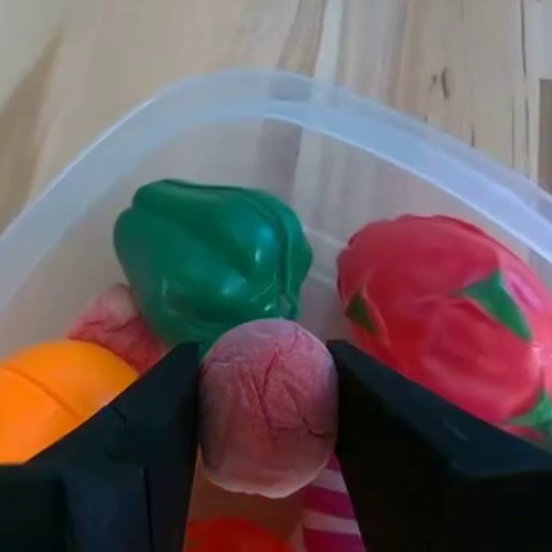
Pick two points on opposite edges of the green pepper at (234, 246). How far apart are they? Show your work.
True span: about 4.8 cm
Edge pixels: (128, 280), (300, 226)
Span in the image = sqrt((300 - 128)^2 + (280 - 226)^2) = 180 px
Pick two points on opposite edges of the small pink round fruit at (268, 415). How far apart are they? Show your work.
True span: about 3.3 cm
Edge pixels: (268, 319), (268, 496)
Span in the image = 496 - 319 = 177 px
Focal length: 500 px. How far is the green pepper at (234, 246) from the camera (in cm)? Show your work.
Depth = focal length * true span / span in the image = 500 * 4.8 / 180 = 13.3 cm
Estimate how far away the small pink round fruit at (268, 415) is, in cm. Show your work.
Depth = focal length * true span / span in the image = 500 * 3.3 / 177 = 9.3 cm
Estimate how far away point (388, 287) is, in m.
0.126
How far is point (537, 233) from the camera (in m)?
0.172
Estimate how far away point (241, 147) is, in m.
0.180
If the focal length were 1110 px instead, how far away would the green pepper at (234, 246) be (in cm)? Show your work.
Depth = focal length * true span / span in the image = 1110 * 4.8 / 180 = 29.6 cm
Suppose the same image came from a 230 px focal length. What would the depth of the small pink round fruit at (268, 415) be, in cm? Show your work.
Depth = focal length * true span / span in the image = 230 * 3.3 / 177 = 4.3 cm
